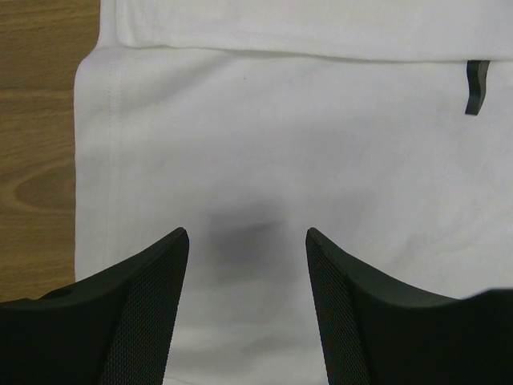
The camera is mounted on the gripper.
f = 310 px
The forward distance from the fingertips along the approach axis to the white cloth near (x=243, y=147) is 5.0 cm.
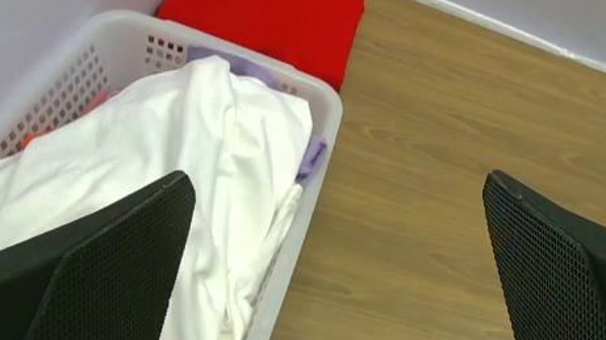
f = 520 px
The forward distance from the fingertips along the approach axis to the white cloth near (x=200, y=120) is 17.5 cm.
